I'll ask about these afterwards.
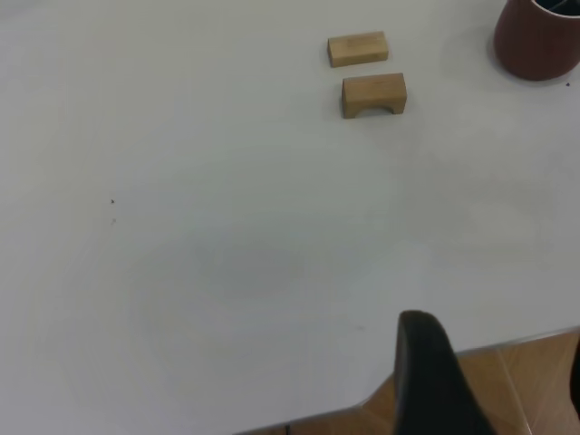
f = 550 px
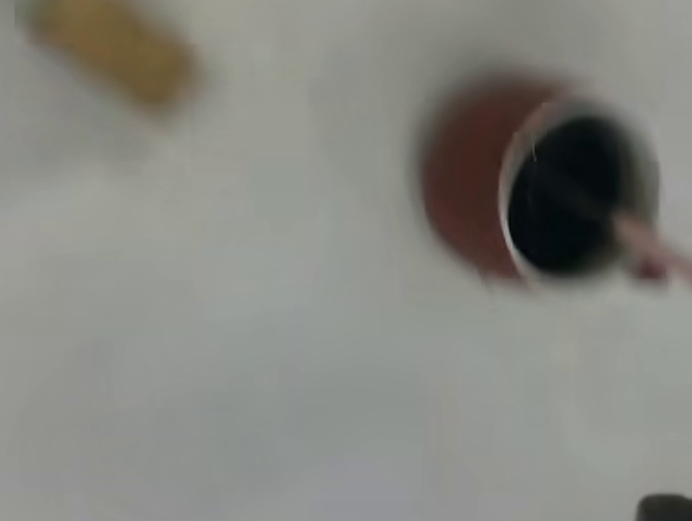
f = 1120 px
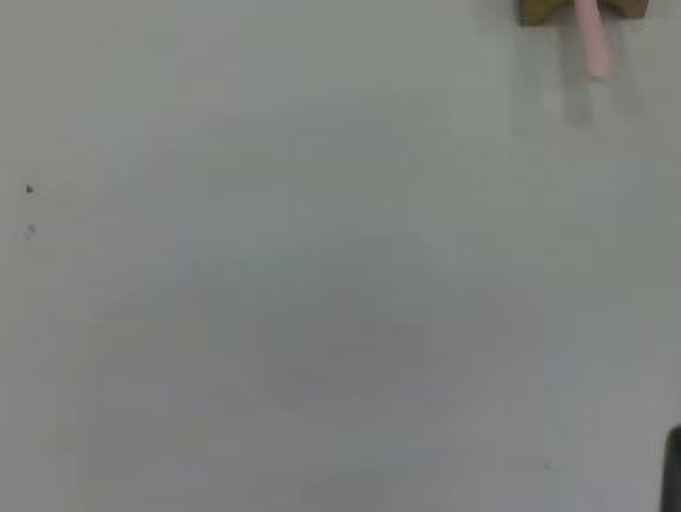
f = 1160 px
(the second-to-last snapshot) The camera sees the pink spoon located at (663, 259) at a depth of 54.2 cm.
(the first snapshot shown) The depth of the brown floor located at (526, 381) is 106.0 cm.
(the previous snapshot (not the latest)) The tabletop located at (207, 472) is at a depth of 55.0 cm.
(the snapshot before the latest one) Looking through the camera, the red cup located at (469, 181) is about 50.9 cm away.
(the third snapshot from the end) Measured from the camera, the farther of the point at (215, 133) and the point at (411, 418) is the point at (215, 133).
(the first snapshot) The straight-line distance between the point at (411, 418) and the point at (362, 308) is 40.9 cm.
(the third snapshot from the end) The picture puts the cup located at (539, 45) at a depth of 54.7 cm.
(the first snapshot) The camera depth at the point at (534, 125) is 57.0 cm.
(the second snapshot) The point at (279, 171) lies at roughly 53.9 cm from the camera.
